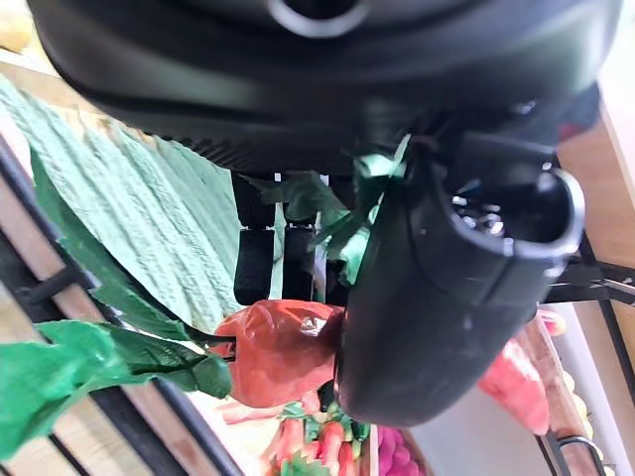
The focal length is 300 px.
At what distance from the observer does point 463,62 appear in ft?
0.135

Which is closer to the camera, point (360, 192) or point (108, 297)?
point (360, 192)

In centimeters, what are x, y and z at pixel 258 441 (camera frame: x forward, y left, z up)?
(37.4, 9.1, -23.8)

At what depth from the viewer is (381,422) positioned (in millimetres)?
88

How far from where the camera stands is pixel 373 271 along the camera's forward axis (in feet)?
0.216

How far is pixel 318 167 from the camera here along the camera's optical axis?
7.9cm

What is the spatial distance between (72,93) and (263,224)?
37.9 centimetres

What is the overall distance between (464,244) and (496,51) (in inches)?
1.08

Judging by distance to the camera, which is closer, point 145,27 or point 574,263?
point 145,27

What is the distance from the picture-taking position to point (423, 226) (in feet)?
0.175

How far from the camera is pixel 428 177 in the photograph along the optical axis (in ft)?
0.169

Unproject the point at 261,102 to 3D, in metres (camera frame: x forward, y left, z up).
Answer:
(0.048, 0.011, 0.023)

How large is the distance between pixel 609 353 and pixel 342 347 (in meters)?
1.012

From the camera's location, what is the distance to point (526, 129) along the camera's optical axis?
0.162ft

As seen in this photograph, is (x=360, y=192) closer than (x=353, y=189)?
Yes

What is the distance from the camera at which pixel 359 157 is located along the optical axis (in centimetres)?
6.4

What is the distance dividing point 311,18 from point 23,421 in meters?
0.099

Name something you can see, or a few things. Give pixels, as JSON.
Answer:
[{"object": "carrot", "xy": [283, 351]}]
